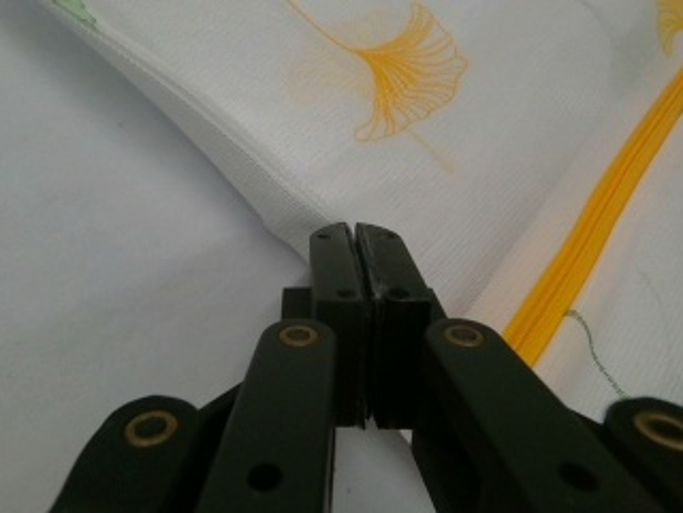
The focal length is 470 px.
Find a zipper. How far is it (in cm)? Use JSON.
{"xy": [530, 332], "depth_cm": 12.9}
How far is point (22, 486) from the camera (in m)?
0.09
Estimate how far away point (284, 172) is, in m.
0.11
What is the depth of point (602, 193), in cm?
14.8
